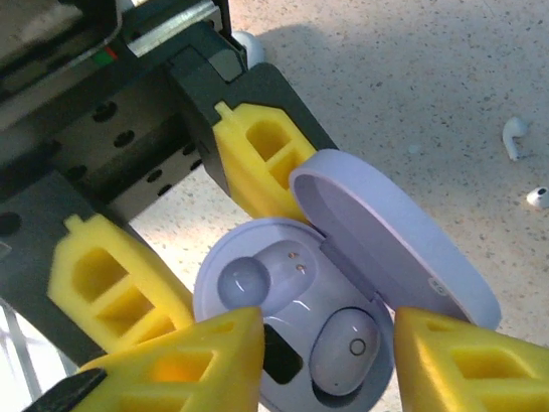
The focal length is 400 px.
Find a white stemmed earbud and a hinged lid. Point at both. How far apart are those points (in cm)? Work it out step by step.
White stemmed earbud: pixel (515, 128), depth ≈ 28.8 cm
Hinged lid: pixel (427, 267), depth ≈ 7.5 cm
Offset across the image ≈ 13.3 cm
Depth offset = 28.8 - 7.5 = 21.3 cm
Total distance = √(offset across the image² + depth offset²) = √(13.3² + 21.3²) = 25.1 cm
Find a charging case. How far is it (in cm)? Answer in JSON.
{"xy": [374, 252], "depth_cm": 10.1}
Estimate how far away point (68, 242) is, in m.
0.09
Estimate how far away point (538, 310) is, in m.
0.26
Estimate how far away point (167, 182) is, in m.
0.15
